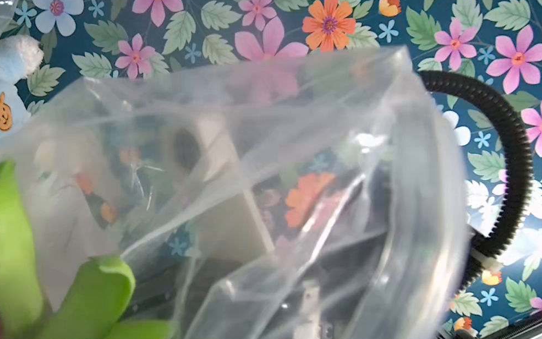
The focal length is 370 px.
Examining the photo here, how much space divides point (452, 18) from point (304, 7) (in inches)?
10.13

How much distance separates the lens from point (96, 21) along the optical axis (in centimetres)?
60.6

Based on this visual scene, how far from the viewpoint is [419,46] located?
77.5cm

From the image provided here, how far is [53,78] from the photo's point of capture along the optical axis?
1.927ft

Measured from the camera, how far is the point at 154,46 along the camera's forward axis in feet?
2.092

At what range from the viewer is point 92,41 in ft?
1.986

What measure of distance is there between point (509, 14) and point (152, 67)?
61.9cm

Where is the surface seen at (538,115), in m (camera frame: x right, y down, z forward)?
(0.446, -0.080, 0.847)

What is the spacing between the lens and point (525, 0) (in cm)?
82.2

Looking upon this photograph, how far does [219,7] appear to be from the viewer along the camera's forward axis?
0.666 metres

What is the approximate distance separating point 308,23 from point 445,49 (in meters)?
0.244

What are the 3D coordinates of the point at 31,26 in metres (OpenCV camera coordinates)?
(-0.407, -0.237, 0.573)

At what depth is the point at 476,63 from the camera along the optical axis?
0.807 metres

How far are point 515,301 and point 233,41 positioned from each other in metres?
0.713

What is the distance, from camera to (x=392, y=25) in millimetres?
758

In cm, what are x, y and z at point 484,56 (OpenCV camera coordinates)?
(34.6, -17.6, 81.0)
